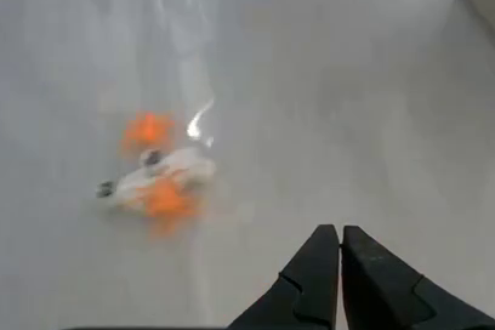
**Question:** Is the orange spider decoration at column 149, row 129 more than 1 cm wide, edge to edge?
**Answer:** Yes

